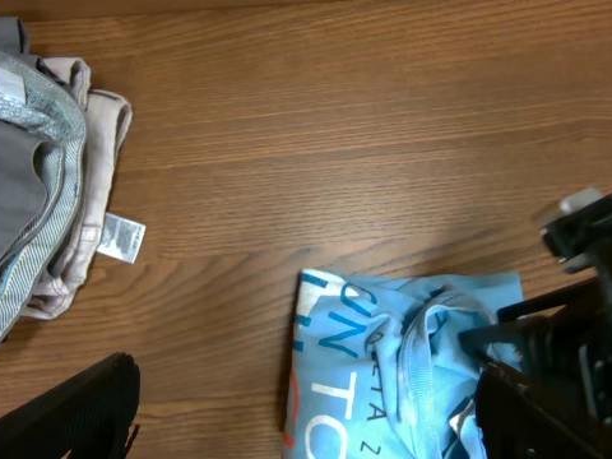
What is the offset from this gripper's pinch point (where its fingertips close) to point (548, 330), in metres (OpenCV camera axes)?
(0.135, 0.022, 0.131)

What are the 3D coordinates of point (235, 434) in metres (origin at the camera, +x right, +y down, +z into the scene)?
(-0.062, 0.178, 0.360)

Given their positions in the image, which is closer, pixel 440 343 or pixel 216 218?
pixel 440 343

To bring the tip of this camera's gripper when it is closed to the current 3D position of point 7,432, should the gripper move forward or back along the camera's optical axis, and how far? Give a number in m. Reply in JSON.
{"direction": "back", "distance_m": 0.035}

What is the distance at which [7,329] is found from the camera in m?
0.292

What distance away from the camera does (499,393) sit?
0.086m

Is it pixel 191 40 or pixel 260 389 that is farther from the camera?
pixel 191 40

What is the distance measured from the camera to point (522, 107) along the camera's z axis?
16.61 inches

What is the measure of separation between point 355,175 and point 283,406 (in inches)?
8.76

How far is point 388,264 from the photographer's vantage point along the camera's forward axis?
39.0 cm

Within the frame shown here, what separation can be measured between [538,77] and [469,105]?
8.4cm

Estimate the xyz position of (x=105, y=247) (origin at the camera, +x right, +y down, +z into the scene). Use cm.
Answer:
(-18.2, 1.7, 37.7)

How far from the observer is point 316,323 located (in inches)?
13.15

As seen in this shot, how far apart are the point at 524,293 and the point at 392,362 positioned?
0.171m

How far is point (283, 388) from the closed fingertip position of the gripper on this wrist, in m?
0.294

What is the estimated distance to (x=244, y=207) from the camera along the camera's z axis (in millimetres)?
392

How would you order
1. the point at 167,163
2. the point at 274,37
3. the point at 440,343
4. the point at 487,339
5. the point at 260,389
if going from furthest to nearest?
the point at 274,37 → the point at 167,163 → the point at 260,389 → the point at 440,343 → the point at 487,339

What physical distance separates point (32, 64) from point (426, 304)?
357mm

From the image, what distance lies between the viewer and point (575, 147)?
41.8 cm

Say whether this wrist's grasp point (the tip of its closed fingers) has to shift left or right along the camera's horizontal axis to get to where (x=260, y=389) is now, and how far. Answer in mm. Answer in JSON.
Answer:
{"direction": "left", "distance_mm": 40}

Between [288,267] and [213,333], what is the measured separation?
9.0cm

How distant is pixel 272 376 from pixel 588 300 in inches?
9.90

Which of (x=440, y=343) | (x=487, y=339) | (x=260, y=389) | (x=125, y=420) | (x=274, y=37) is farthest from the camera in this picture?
(x=274, y=37)

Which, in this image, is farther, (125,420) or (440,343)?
(440,343)

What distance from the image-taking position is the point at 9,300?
299 mm

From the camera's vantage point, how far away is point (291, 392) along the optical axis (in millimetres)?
324

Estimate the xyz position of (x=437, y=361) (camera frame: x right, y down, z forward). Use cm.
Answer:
(9.8, 9.8, 30.7)
